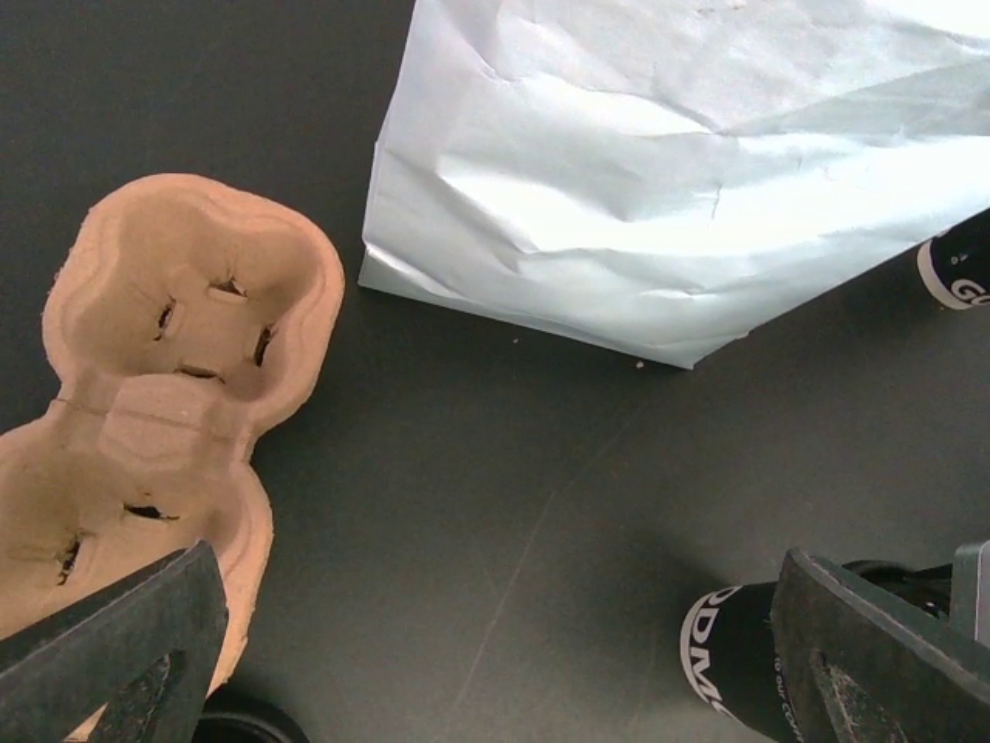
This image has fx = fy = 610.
Operator: Tell me the sideways offset of the cup carrier located at (170,355) relative to the end effector.
1. left 6 inches 2. right 6 inches
Robot: 1
